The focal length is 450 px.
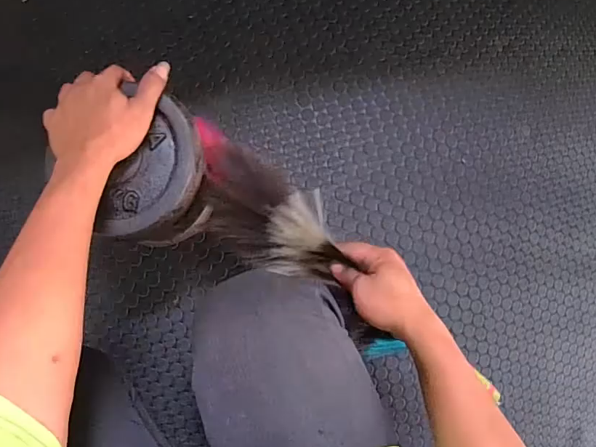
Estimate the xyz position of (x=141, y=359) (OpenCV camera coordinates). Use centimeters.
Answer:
(-22.4, 19.4, 59.5)

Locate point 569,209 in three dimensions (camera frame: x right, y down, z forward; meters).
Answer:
(0.490, -0.031, 0.701)

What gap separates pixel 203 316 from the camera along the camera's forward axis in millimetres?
357

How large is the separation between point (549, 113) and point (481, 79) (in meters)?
0.15

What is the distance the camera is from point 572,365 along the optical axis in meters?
0.68

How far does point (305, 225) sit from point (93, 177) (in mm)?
204

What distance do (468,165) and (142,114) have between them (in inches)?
19.85

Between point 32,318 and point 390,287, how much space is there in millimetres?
298

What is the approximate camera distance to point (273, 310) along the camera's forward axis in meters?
0.34

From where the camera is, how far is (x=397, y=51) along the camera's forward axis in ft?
2.23

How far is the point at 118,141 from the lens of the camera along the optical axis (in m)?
0.36

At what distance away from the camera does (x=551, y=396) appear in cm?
67.2

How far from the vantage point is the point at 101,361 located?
0.45 meters

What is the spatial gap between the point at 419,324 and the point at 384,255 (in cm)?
8.4

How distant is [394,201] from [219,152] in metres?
0.30

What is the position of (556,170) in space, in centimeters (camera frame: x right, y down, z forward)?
(46.1, -10.0, 70.0)

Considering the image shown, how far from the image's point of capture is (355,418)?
0.32m

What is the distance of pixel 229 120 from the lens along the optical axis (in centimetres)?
64.0
